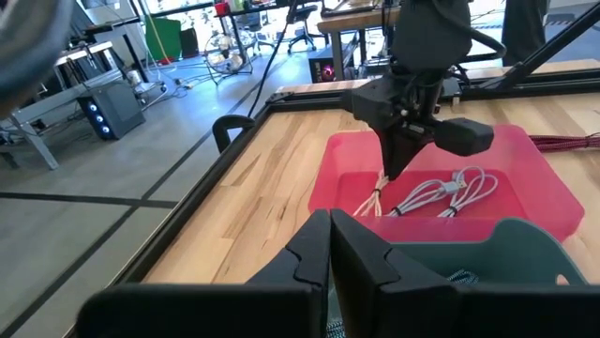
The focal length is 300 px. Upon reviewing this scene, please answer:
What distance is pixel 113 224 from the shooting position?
2.11 m

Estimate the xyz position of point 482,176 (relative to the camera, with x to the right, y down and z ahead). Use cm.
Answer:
(25.0, 0.5, 41.7)

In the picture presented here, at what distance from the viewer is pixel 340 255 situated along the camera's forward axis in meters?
0.09

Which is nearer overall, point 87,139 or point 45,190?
point 45,190

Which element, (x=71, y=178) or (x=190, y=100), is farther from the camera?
(x=190, y=100)

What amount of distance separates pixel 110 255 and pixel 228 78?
11.766 ft

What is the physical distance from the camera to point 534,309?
0.116ft

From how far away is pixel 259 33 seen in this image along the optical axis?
4.95 metres

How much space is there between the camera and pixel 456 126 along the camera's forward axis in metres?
0.30

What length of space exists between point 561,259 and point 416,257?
0.11 metres

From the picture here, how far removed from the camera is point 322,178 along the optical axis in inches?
16.58

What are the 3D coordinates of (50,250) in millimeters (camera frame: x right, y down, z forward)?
(-1686, 520, 2010)

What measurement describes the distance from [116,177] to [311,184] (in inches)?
108.82

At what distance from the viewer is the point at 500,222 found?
0.26m

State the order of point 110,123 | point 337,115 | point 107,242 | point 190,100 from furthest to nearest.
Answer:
point 190,100 > point 110,123 > point 107,242 > point 337,115

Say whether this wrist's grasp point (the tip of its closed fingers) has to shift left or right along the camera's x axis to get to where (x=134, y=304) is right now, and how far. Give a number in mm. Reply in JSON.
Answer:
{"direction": "left", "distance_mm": 30}

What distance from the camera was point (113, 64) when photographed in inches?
143.39

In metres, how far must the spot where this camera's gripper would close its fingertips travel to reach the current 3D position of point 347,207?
0.33

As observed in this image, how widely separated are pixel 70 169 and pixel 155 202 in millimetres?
1493

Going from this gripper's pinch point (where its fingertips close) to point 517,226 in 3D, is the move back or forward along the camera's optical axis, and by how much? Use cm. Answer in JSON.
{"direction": "forward", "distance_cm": 13.8}

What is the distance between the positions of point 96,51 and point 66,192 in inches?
69.91

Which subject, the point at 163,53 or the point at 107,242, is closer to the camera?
the point at 107,242

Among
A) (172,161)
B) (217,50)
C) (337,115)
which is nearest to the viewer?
(337,115)

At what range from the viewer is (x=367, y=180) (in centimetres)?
47.4

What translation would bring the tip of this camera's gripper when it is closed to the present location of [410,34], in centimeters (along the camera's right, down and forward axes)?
(8.1, -13.5, 14.5)

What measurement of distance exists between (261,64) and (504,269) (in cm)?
515.9

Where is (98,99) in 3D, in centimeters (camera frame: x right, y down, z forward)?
(-219.2, -79.2, 324.7)
